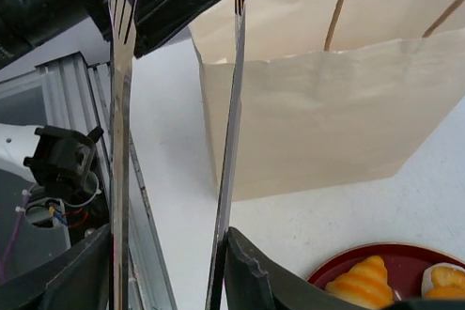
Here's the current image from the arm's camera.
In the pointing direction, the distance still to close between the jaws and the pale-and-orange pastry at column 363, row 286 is 11.3 cm.
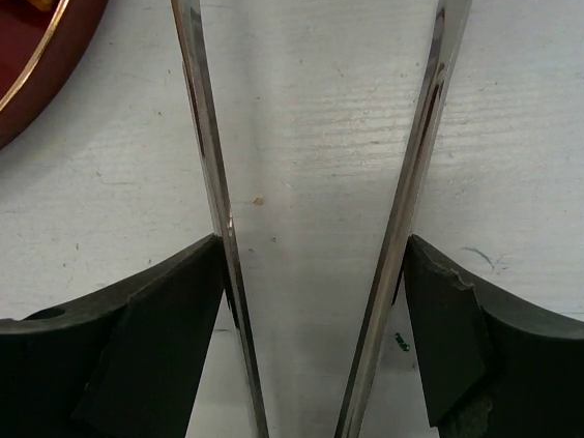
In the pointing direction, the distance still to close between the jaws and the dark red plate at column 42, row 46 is 5.0 cm.
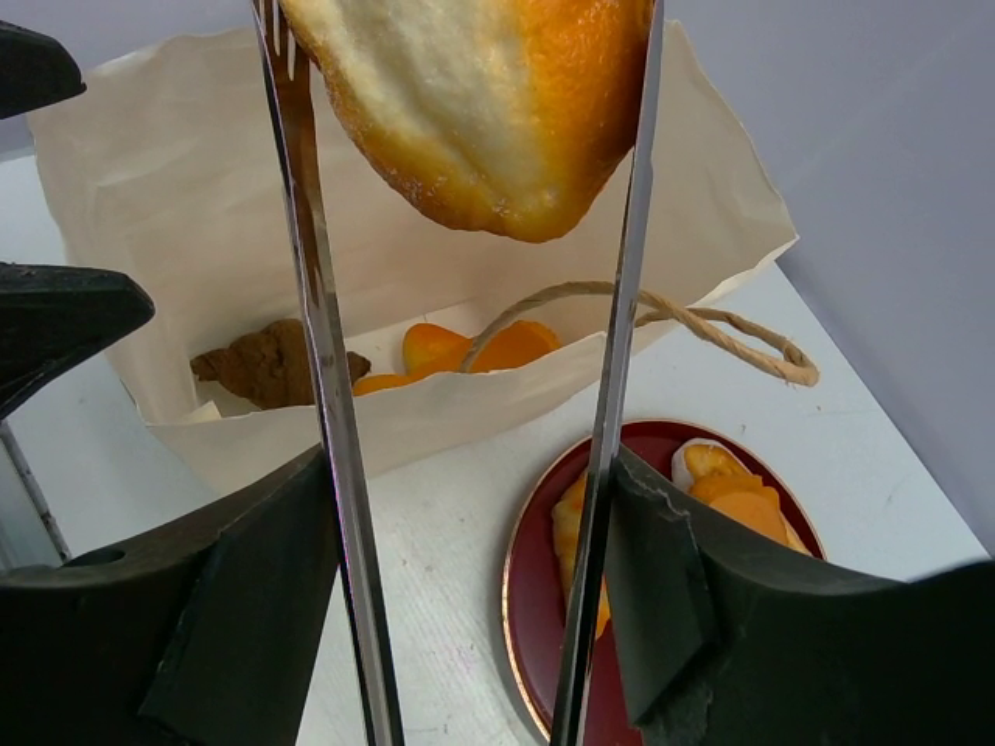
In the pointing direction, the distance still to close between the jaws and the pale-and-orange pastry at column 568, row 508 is 14.2 cm.
